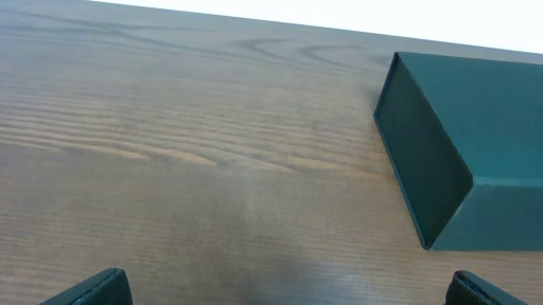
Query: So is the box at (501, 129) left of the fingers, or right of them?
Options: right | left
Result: right
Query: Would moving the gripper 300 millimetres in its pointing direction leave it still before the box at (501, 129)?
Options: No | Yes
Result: No
